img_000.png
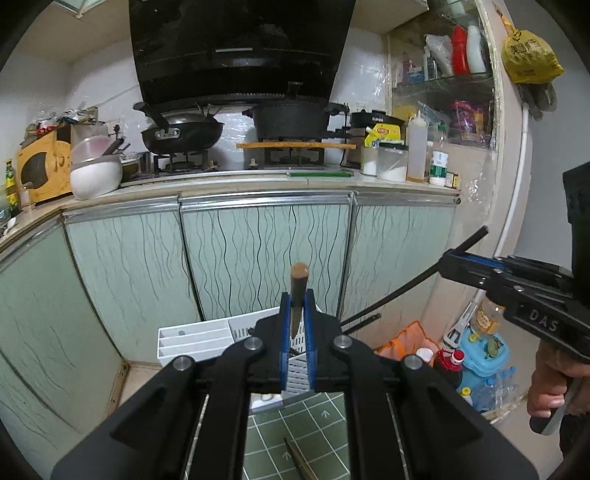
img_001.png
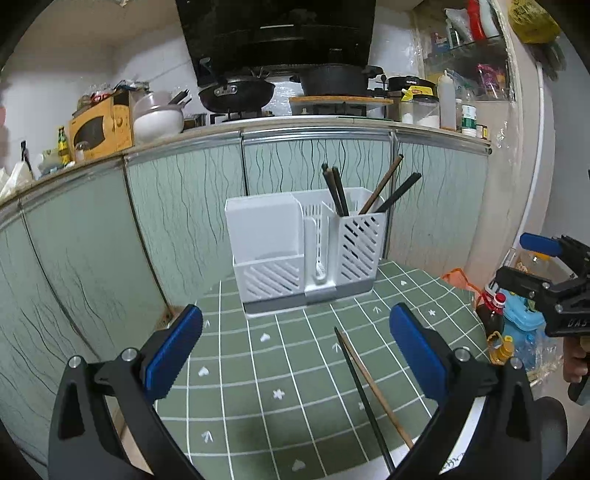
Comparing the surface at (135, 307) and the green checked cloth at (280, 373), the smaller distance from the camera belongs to the green checked cloth at (280, 373).
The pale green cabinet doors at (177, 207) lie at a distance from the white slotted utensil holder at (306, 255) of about 55.8 centimetres.
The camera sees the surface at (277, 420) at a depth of 21.0 centimetres.
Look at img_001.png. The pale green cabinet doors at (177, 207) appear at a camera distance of 68.8 centimetres.
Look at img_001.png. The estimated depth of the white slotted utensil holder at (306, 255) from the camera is 34.2 centimetres.
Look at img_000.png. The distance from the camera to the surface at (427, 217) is 65.3 centimetres.
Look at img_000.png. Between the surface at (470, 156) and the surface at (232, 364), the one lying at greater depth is the surface at (470, 156).
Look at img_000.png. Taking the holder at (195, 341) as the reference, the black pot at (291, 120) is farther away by 42.2 centimetres.
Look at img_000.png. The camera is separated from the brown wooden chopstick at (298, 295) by 11.2 centimetres.
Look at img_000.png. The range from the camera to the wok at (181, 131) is 59.0 centimetres.
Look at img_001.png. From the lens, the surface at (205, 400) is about 22.7 centimetres away.
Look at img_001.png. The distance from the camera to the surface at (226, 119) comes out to 84.6 centimetres.
